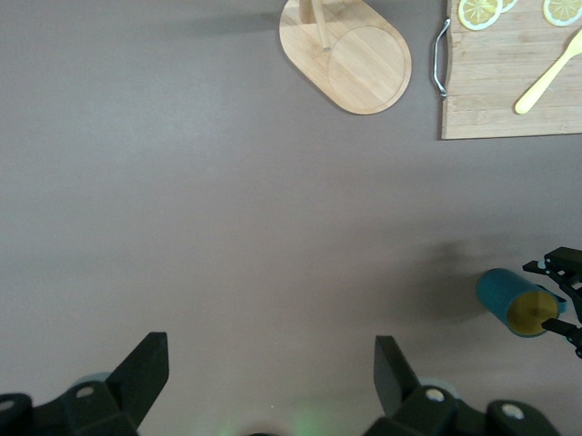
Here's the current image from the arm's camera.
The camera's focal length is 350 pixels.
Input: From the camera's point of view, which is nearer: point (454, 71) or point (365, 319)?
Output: point (454, 71)
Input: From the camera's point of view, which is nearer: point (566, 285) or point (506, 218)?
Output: point (566, 285)
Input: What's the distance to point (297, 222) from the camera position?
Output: 23.4 inches
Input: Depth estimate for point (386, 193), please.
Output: 23.0 inches
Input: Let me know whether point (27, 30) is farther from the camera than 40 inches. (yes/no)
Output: no
